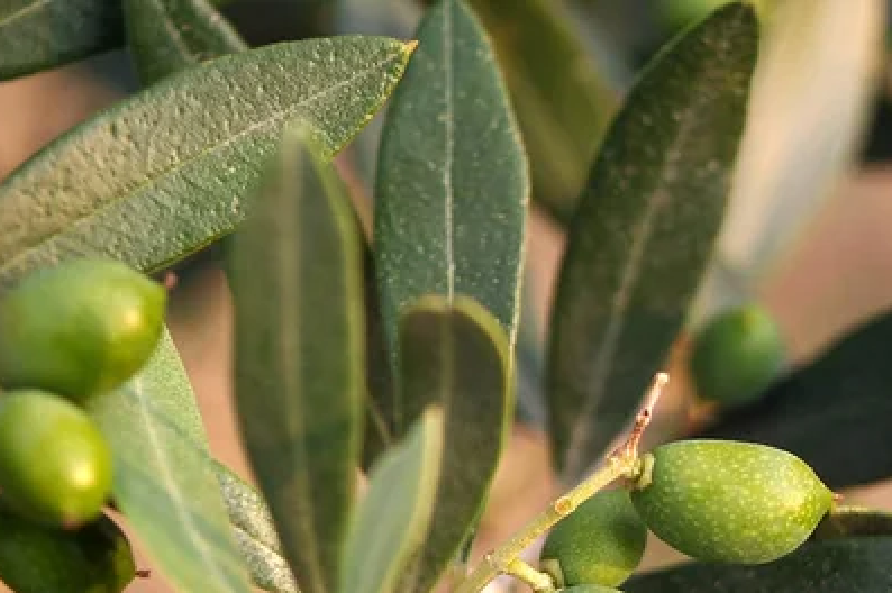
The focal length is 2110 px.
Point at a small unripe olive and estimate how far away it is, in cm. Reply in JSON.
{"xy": [729, 499], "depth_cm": 19.9}
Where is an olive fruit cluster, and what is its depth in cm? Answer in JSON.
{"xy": [46, 434], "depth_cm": 18.0}
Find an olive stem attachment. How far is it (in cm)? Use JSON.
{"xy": [506, 555], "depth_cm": 20.4}
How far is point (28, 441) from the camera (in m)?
0.180
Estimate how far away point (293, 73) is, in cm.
21.1
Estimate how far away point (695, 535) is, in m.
0.201
